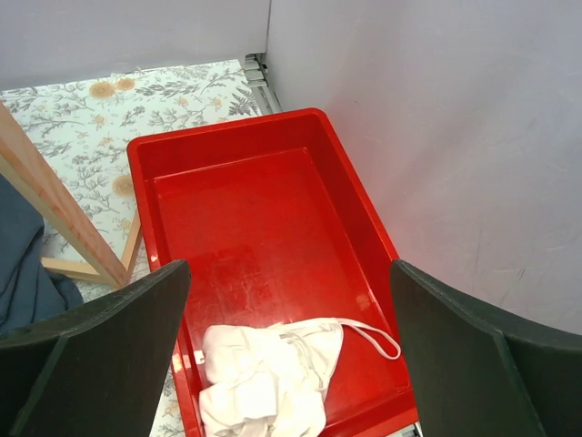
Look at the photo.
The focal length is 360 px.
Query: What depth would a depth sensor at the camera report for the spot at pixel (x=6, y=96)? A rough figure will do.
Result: I'd estimate 58 cm.
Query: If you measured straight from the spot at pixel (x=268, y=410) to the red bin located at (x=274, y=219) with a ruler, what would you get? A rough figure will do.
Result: It's about 26 cm.
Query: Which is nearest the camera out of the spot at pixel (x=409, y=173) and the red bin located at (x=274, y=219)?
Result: The spot at pixel (x=409, y=173) is nearer.
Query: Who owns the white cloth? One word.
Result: Unknown
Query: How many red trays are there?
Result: Just one
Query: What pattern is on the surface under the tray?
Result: It has a floral pattern of flowers and leafy sprigs on a pale background.
